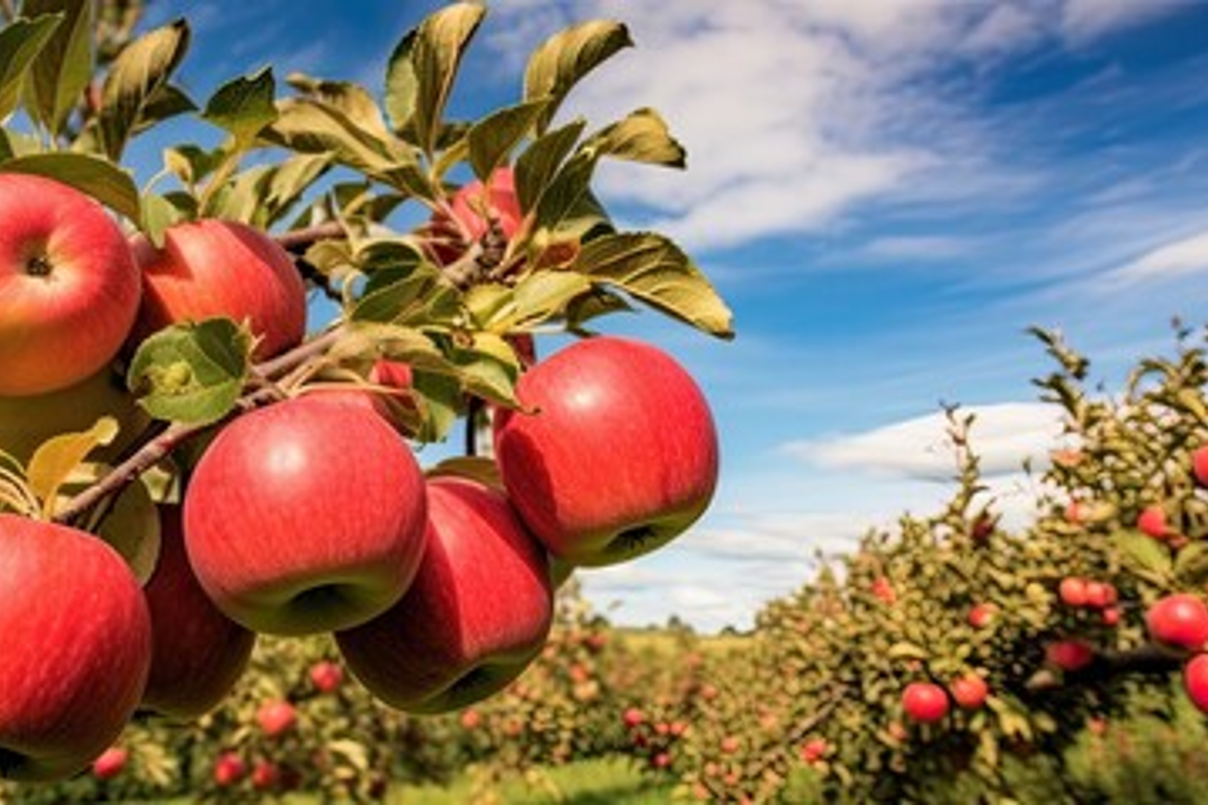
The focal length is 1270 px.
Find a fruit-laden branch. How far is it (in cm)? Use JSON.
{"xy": [186, 431], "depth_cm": 36.0}
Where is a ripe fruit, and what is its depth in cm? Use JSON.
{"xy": [8, 649], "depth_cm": 34.2}
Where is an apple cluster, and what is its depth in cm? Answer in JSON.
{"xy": [246, 504], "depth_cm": 35.8}
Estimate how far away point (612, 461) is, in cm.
41.8
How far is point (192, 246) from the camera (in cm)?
39.8
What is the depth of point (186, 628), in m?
0.400
